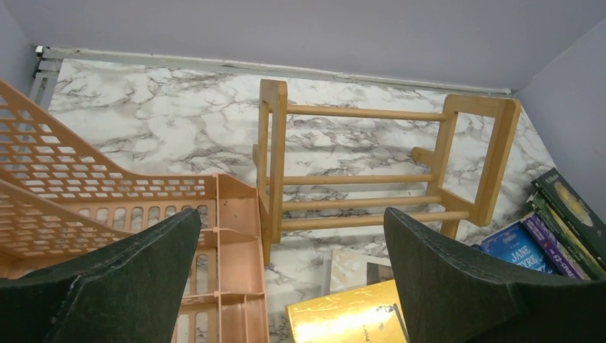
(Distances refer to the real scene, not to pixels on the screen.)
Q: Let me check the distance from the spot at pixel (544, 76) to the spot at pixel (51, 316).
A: 109.0 cm
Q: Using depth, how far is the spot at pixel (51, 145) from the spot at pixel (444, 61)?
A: 79.4 cm
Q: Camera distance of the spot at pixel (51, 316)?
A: 6.1 cm
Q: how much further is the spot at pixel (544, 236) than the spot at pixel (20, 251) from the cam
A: 18.6 cm
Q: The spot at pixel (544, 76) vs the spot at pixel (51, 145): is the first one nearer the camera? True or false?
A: False
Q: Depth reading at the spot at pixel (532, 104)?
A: 87.3 cm
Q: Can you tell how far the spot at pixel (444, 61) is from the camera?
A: 76.2 cm
